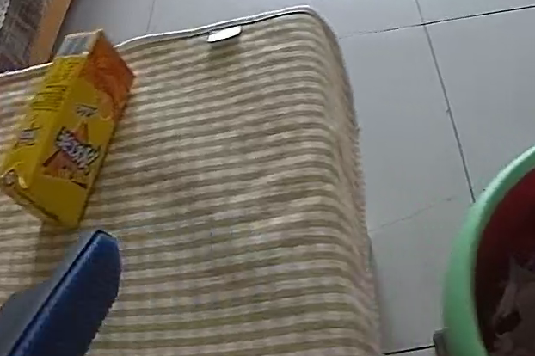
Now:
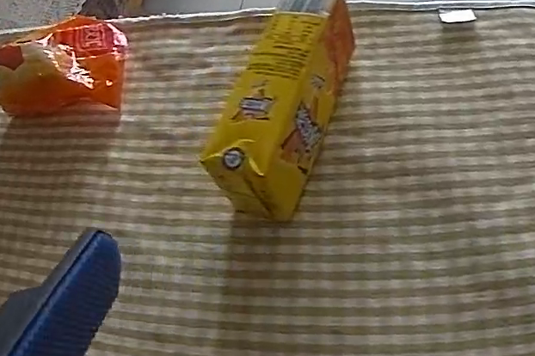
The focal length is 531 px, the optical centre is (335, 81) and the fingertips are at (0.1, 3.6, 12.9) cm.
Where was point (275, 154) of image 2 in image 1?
[38, 171]
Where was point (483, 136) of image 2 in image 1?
[230, 138]
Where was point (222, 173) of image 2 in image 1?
[8, 191]
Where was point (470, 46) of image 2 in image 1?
[232, 59]
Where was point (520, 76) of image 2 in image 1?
[271, 79]
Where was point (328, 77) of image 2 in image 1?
[101, 106]
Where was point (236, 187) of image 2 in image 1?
[22, 202]
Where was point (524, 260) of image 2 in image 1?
[251, 246]
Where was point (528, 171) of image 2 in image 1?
[265, 165]
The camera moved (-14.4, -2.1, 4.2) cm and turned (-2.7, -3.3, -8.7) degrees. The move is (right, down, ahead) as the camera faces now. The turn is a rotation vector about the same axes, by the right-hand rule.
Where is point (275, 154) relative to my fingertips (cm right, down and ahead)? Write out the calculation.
Match in image 1: (38, 171)
Lens distortion: too large to triangulate
Depth ≈ 26.0 cm
Right of the camera = (x − centre x) × depth / focal length = (275 − 335) × 26.0 / 531 = -2.9 cm
Down from the camera = (y − centre y) × depth / focal length = (154 − 81) × 26.0 / 531 = 3.6 cm
From the fingertips = (right, down, depth) − fingertips = (-2.9, 3.6, 26.0) − (0.1, 3.6, 12.9) = (-3.0, 0.0, 13.1) cm
If I closed now, would that point be between the fingertips? no
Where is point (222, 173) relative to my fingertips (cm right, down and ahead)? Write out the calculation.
Match in image 1: (8, 191)
Lens distortion: too large to triangulate
Depth ≈ 25.9 cm
Right of the camera ≈ -5.7 cm
Down from the camera ≈ 4.6 cm
From the fingertips = (right, down, depth) − fingertips = (-5.7, 4.6, 25.9) − (0.1, 3.6, 12.9) = (-5.8, 1.0, 13.0) cm
If I closed now, would that point be between the fingertips? no
